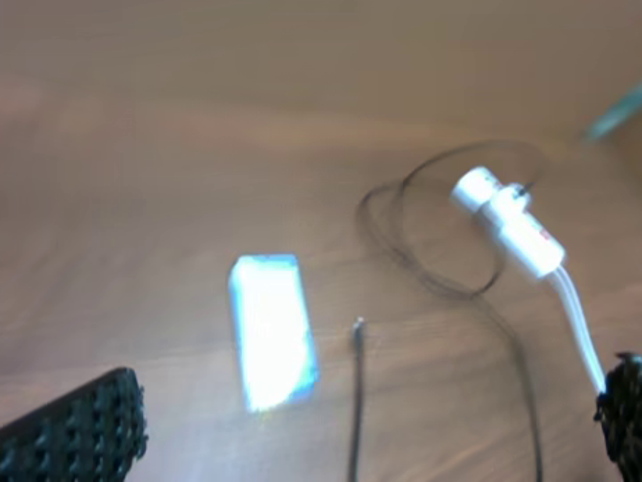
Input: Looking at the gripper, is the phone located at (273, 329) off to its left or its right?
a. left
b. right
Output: a. left
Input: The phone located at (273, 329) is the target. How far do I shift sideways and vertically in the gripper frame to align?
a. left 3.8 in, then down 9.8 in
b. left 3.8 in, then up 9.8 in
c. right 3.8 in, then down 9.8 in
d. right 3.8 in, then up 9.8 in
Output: a. left 3.8 in, then down 9.8 in
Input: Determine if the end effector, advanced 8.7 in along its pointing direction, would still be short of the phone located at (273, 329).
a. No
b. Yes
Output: b. Yes
